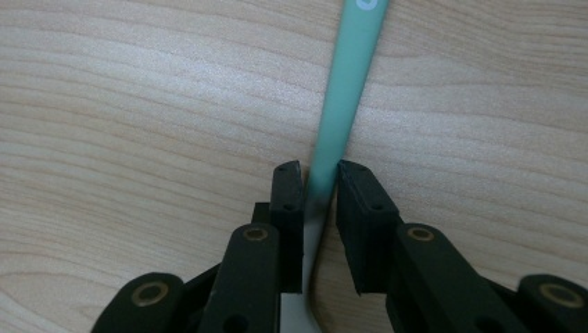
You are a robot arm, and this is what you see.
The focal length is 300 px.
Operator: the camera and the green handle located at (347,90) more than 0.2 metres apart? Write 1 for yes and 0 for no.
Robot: 0
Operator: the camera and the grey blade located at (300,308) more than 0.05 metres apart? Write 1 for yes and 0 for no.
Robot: 1
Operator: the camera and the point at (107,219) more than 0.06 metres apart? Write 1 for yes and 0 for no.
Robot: 1
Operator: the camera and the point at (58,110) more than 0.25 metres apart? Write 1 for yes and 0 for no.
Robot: 0
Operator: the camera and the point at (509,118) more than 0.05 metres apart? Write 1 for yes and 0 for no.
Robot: 1
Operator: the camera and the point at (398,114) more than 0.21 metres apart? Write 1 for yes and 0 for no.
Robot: 0
